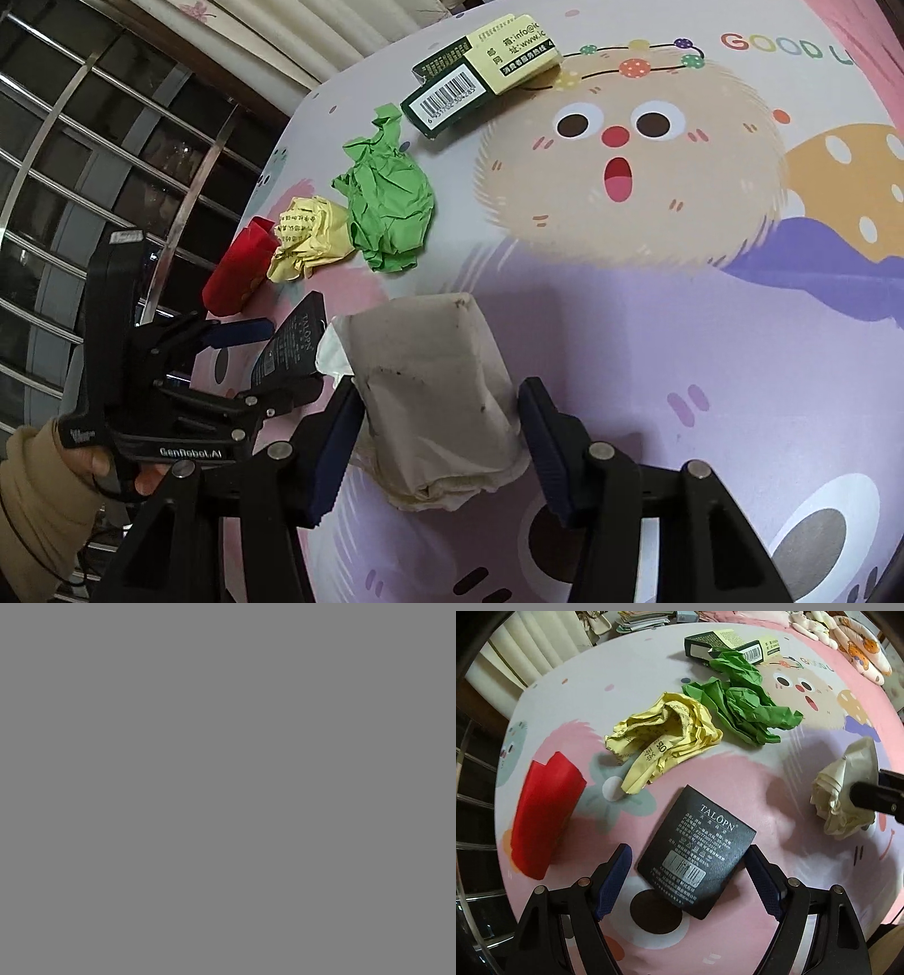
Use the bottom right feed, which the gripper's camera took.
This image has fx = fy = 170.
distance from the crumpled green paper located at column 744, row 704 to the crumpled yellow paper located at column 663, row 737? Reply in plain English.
The distance from the crumpled green paper located at column 744, row 704 to the crumpled yellow paper located at column 663, row 737 is 6.3 centimetres.
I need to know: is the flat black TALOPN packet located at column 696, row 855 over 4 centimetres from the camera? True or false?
true
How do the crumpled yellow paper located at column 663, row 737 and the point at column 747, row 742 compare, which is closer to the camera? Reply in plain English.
Out of the crumpled yellow paper located at column 663, row 737 and the point at column 747, row 742, closest to the camera is the crumpled yellow paper located at column 663, row 737.
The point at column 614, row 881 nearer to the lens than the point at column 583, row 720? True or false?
true
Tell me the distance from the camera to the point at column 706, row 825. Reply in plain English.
As far as I can tell, the point at column 706, row 825 is 11.5 centimetres from the camera.
